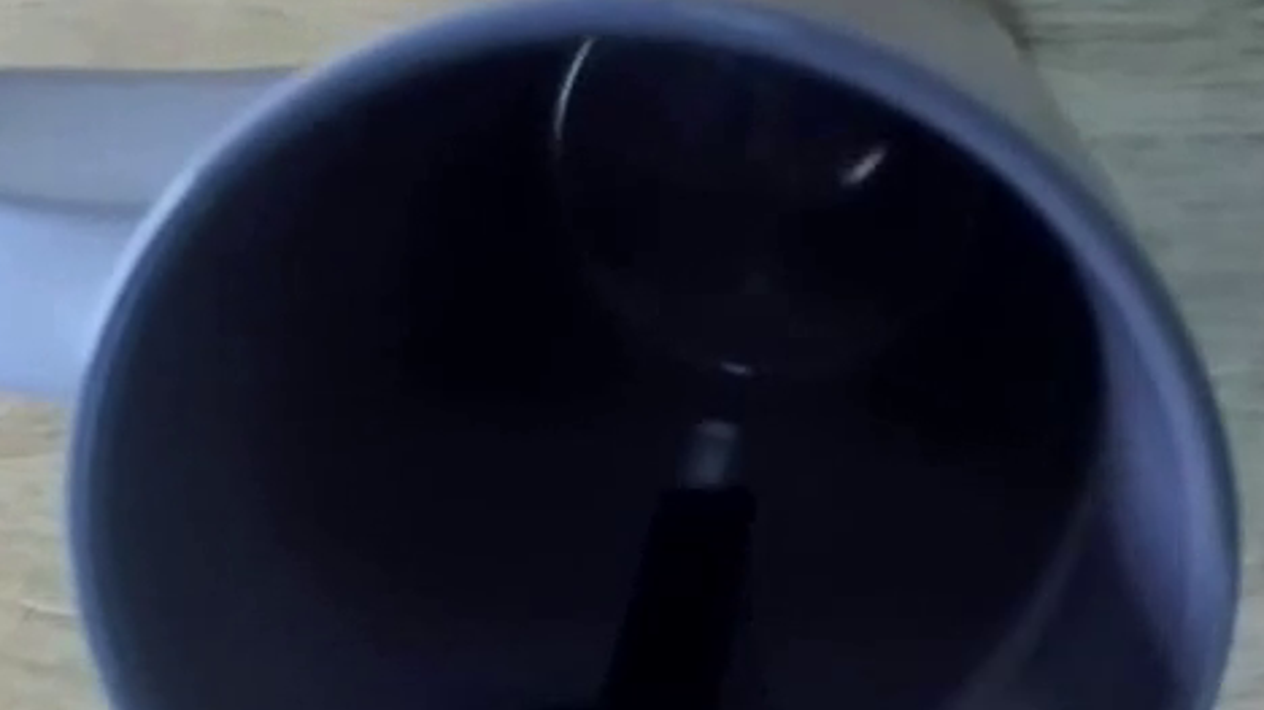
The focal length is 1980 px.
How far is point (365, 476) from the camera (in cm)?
19.0
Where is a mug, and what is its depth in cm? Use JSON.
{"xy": [671, 225], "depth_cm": 26.3}
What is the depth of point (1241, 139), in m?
0.26
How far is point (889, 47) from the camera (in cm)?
13.4
